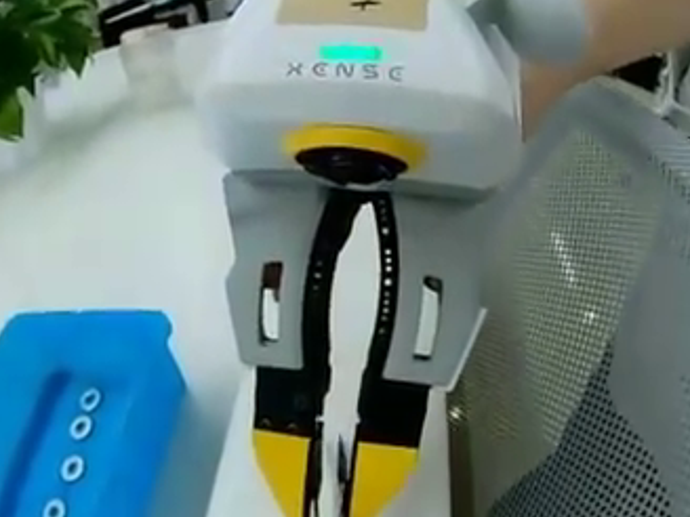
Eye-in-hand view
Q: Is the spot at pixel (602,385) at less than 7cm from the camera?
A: No
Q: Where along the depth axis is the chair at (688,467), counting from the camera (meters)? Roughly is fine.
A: Estimated at 0.12m.
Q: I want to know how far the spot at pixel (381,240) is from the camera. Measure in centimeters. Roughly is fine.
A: It's roughly 14cm from the lens.
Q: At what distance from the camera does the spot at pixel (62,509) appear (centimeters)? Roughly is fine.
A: 17cm from the camera.
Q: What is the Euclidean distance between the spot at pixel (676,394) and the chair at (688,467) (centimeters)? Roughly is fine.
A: Looks like 3cm.
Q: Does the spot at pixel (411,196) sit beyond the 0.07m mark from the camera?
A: Yes
